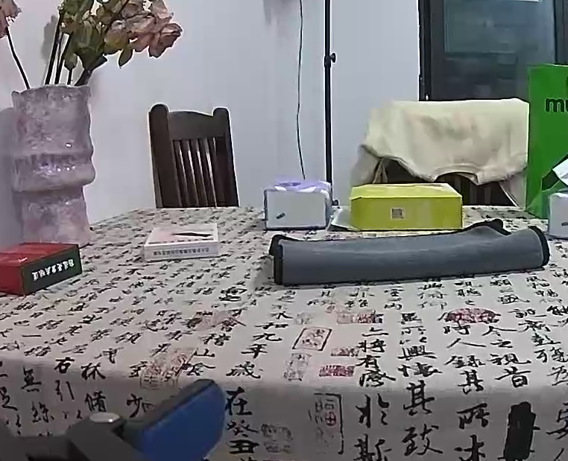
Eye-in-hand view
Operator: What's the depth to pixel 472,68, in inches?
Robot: 90.5 in
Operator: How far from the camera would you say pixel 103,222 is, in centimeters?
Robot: 104.7 cm
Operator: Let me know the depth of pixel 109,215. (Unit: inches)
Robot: 43.8 in
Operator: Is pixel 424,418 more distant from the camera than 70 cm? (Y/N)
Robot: N
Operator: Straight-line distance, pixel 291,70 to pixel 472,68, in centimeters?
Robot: 81.4 cm
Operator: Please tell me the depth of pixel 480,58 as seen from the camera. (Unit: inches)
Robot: 89.8 in
